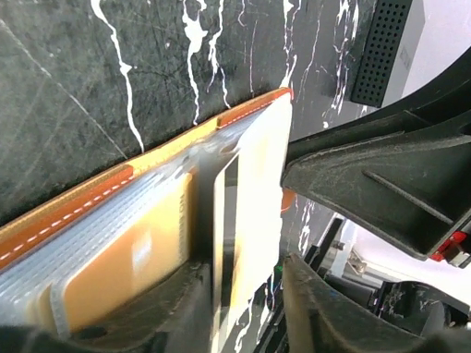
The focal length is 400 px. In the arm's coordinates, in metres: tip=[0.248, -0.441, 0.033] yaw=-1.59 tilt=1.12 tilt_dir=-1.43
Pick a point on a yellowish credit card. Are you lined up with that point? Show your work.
Yellowish credit card: pixel (247, 198)
Going straight down, the gripper lands at: (239, 255)
Error right in the image ≈ 0.010 m
Error up in the image ≈ 0.020 m
Image right, in the arm's axes = (cos(yaw), sin(yaw)) = (cos(-1.59), sin(-1.59)) = (-0.019, -1.000)
Image up, in the arm's axes = (-sin(yaw), cos(yaw)) = (1.000, -0.019)
Move = error right × image right + error up × image up = 0.010 × (-0.019, -1.000) + 0.020 × (1.000, -0.019) = (0.020, -0.010) m
New position = tip + move = (0.248, -0.441) + (0.020, -0.010) = (0.268, -0.451) m
Distance to move = √(0.020² + (-0.010)²) = 0.022 m
Lined up (within 0.02 m)? 0.022 ≥ 0.02, so no
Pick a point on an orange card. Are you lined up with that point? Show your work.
Orange card: pixel (118, 262)
Going straight down, the gripper lands at: (239, 255)
Error right in the image ≈ -0.049 m
Error up in the image ≈ 0.045 m
Image right, in the arm's axes = (cos(yaw), sin(yaw)) = (cos(-1.59), sin(-1.59)) = (-0.019, -1.000)
Image up, in the arm's axes = (-sin(yaw), cos(yaw)) = (1.000, -0.019)
Move = error right × image right + error up × image up = -0.049 × (-0.019, -1.000) + 0.045 × (1.000, -0.019) = (0.046, 0.048) m
New position = tip + move = (0.248, -0.441) + (0.046, 0.048) = (0.294, -0.393) m
Distance to move = √(0.046² + 0.048²) = 0.066 m
Lined up (within 0.02 m)? 0.066 ≥ 0.02, so no
